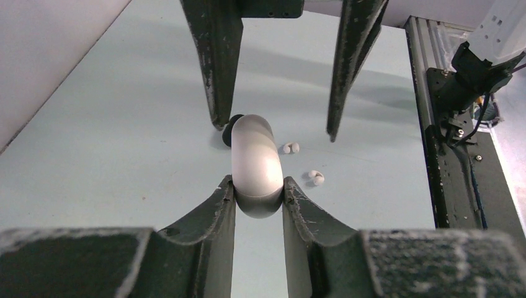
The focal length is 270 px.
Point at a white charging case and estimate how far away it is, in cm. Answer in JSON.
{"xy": [254, 158], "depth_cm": 12.6}
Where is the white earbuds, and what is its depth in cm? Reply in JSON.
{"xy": [290, 148], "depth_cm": 47.2}
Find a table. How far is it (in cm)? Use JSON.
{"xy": [124, 156], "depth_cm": 44.1}
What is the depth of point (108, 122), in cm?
47.4
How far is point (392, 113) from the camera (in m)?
0.54
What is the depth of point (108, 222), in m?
0.38
